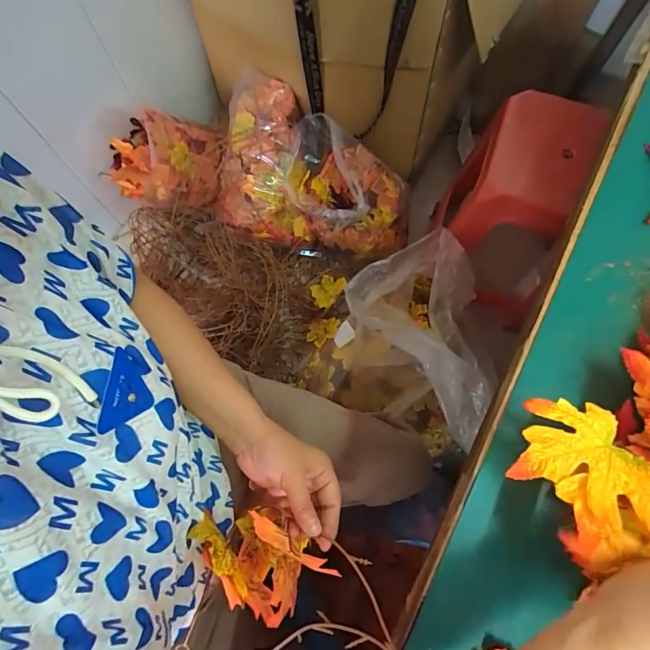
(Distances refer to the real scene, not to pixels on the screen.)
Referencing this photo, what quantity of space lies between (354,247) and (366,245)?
0.102ft

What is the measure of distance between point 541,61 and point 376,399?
1.075 meters

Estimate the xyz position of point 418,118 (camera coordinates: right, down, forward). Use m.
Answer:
(0.217, -0.482, 0.935)

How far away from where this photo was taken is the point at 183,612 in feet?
1.397

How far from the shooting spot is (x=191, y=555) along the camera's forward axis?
0.406 metres

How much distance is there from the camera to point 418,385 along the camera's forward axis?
77.4cm

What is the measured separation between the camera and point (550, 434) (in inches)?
12.83

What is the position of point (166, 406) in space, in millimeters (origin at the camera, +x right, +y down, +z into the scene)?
(-129, 67, 325)

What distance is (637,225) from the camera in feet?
1.430

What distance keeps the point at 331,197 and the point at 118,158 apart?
0.563 meters

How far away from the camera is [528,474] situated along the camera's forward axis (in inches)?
12.21

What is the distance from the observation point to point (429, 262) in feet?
2.858

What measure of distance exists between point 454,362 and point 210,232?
2.458 feet

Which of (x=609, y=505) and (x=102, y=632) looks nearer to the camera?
(x=102, y=632)

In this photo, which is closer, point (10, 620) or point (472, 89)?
point (10, 620)

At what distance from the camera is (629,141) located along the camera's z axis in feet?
1.519

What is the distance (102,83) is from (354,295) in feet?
2.832

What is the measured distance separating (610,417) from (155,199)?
1079mm

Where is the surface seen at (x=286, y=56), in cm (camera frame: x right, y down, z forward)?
(-8.4, -58.2, 86.9)

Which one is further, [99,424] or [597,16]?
[597,16]

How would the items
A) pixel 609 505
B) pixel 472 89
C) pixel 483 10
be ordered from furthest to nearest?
pixel 472 89 → pixel 483 10 → pixel 609 505

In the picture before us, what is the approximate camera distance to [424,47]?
0.767 meters

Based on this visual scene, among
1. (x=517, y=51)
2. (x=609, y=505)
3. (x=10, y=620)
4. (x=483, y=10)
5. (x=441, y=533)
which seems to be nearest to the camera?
(x=10, y=620)
